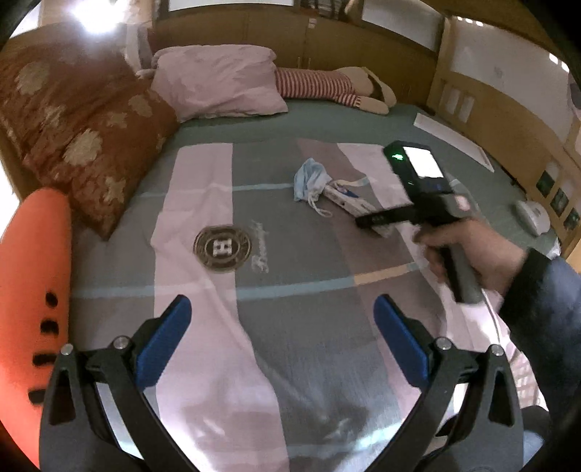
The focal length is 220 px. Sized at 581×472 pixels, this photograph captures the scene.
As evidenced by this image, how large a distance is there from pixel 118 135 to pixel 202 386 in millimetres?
413

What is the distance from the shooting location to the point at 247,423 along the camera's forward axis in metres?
0.160

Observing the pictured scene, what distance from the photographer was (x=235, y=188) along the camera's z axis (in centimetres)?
39.2

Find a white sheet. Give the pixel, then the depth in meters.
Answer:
(454,138), 0.864 meters

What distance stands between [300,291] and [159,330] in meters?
0.210

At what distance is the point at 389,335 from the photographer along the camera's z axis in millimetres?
93

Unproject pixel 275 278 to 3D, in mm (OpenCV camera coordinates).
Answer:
(-7, 56, 280)

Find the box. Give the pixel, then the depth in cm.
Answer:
(349, 203), 36.1 cm

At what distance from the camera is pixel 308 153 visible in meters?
0.501

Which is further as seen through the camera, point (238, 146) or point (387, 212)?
point (238, 146)

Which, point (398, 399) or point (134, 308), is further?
point (134, 308)

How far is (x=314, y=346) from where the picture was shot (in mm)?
224

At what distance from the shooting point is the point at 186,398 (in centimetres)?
16.9

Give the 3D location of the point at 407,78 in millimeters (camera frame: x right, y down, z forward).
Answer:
(888, -1105, 1098)

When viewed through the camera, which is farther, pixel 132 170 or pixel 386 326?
pixel 132 170

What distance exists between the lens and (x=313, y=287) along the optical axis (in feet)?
0.905

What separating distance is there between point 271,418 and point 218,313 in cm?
13.3

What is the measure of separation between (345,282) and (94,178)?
1.374 ft

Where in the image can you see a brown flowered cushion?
[84, 142]

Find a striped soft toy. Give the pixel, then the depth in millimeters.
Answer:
[327, 85], 824 millimeters

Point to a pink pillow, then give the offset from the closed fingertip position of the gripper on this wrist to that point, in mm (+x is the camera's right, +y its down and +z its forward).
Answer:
[218, 84], offset (-209, -535, 467)

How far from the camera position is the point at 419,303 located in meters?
0.263
